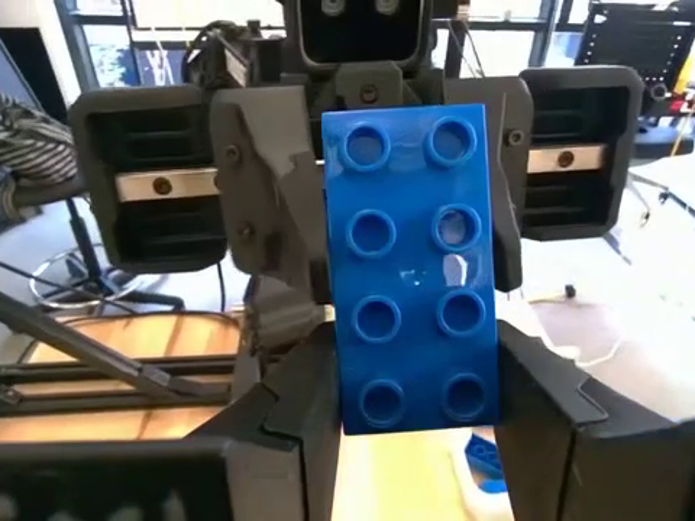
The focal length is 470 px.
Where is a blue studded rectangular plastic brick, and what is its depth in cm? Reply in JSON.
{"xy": [406, 154], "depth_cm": 9.2}
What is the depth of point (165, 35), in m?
2.873
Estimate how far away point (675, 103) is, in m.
2.159
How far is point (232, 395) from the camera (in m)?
0.596
